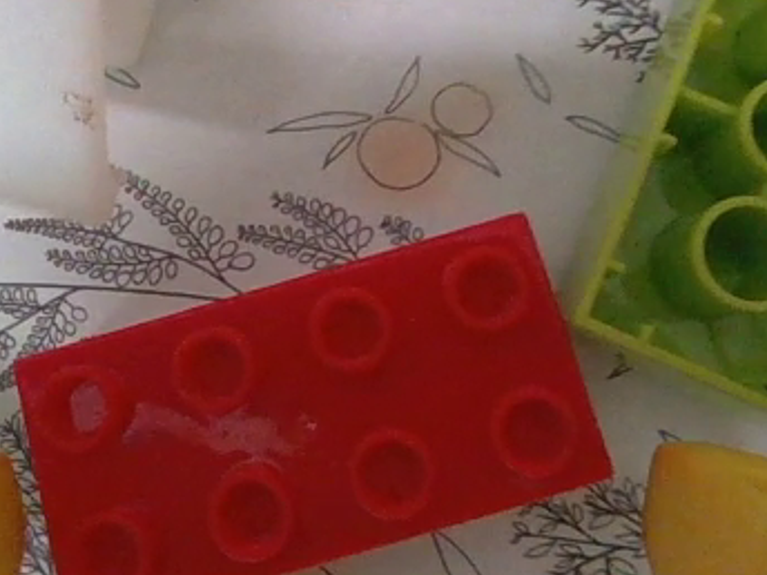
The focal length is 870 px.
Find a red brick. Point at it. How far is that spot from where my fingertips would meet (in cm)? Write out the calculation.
Where the fingertips would meet: pixel (334, 493), depth: about 9.3 cm
Red brick: pixel (328, 408), depth: about 8.7 cm
Ahead = object depth - fingertip depth = 8.7 - 9.3 = -0.6 cm
Right of the fingertips: about -0.1 cm
Down from the fingertips: about -1.1 cm
Distance = sqrt(ahead^2 + right^2 + down^2) = sqrt((-0.6)^2 + (-0.1)^2 + (-1.1)^2) = 1.3 cm
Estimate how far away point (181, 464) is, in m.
0.09
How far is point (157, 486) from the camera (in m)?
0.09
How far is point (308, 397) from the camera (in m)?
0.09
